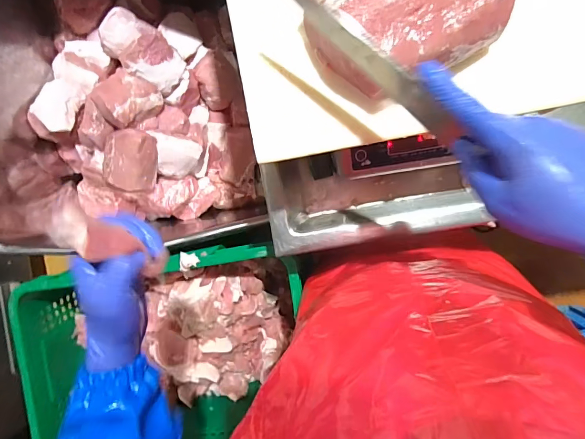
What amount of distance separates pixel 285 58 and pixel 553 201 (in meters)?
0.27

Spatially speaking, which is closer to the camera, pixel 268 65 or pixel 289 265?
pixel 268 65

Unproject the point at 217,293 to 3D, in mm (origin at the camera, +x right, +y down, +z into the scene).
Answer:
(-140, 134, 696)

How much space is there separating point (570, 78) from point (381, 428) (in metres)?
0.38

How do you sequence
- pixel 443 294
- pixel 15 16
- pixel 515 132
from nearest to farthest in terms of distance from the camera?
pixel 515 132, pixel 443 294, pixel 15 16

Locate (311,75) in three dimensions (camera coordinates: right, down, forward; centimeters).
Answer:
(1.9, -15.2, 37.6)

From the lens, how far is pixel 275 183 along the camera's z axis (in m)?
0.51

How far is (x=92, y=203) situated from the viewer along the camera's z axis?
968 mm

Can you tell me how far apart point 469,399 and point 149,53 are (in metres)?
0.96

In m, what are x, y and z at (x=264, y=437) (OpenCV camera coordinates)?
(-0.017, 0.124, 0.224)

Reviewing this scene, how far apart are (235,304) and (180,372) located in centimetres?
15.8

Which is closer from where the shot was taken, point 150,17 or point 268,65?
point 268,65

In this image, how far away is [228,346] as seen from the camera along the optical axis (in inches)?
28.83

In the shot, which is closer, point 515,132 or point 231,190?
point 515,132

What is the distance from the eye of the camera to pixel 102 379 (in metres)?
0.32

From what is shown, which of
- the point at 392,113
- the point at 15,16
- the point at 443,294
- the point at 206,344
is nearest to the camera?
the point at 443,294

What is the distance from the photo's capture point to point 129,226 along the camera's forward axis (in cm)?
31.9

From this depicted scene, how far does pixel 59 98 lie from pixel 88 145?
0.422ft

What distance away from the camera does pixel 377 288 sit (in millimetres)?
381

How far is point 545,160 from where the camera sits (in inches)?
9.74

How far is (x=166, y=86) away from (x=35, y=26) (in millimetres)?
369

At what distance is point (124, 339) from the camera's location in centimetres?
31.8

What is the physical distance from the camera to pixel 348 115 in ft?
1.22
